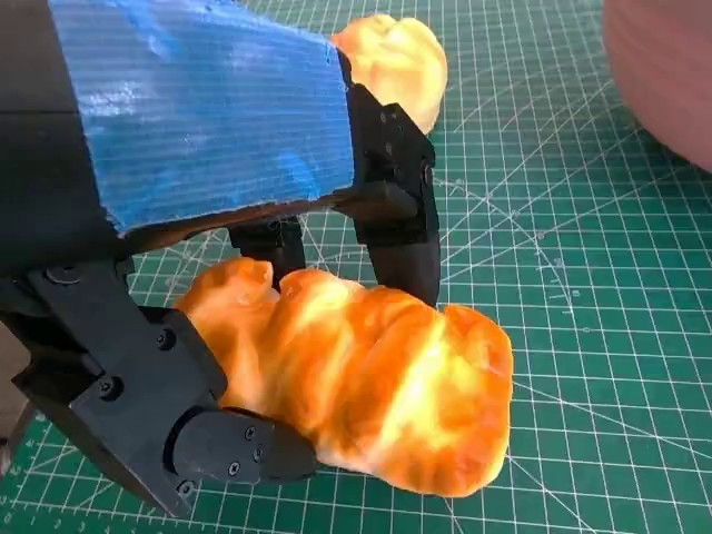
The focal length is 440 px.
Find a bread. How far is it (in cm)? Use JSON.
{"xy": [378, 383], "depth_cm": 10.7}
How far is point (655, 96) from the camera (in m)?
0.16
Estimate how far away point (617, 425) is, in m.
0.15
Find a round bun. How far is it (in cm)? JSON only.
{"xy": [393, 62], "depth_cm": 20.5}
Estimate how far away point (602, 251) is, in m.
0.19
